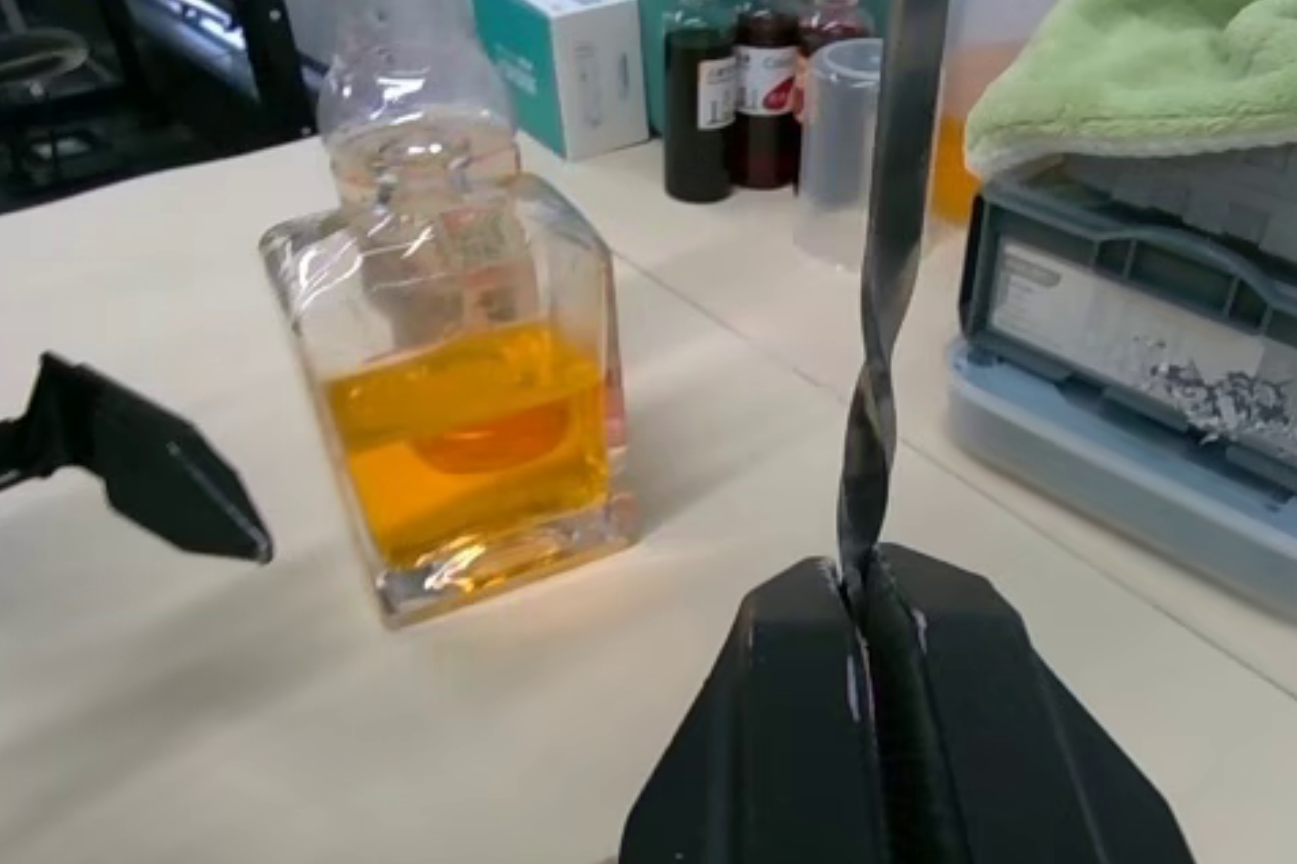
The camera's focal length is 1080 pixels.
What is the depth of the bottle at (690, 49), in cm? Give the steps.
Actual span ≈ 3.4 cm
Edge pixels: (666, 49), (734, 49)
Apparent span = 734 - 666 = 68 px
Distance = focal length * actual span / apparent span = 1080 * 3.4 / 68 = 54.0 cm
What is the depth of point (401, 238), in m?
0.29
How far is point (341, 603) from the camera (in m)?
0.35
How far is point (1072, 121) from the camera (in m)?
0.33
